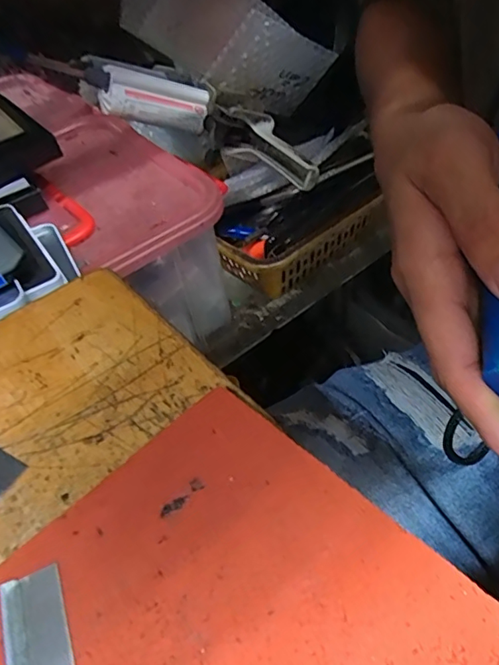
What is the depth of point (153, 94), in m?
0.491
